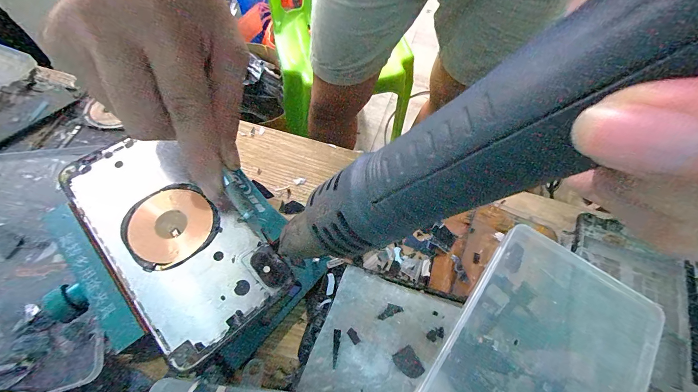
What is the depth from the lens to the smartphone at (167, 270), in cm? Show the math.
Opposite edges: (75, 160), (227, 340)
Actual span parallel to the image plane ~ 14.2 cm
Apparent span = sqrt((227 - 75)**2 + (340 - 160)**2) = 236 px
Focal length ~ 310 px
Depth = focal length * actual span / apparent span = 310 * 14.2 / 236 = 18.7 cm
